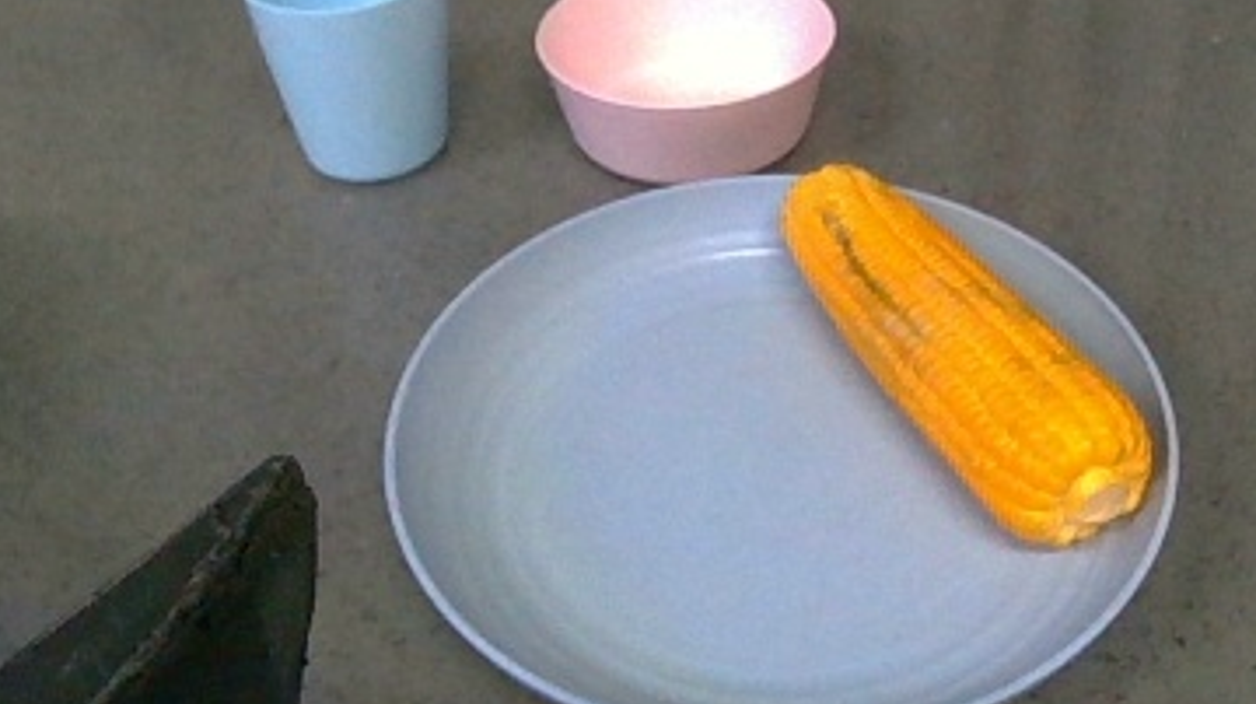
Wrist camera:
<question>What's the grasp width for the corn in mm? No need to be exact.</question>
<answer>About 47 millimeters.</answer>
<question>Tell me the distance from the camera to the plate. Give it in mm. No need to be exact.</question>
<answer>About 404 millimeters.</answer>
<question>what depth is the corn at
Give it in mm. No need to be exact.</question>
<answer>About 371 millimeters.</answer>
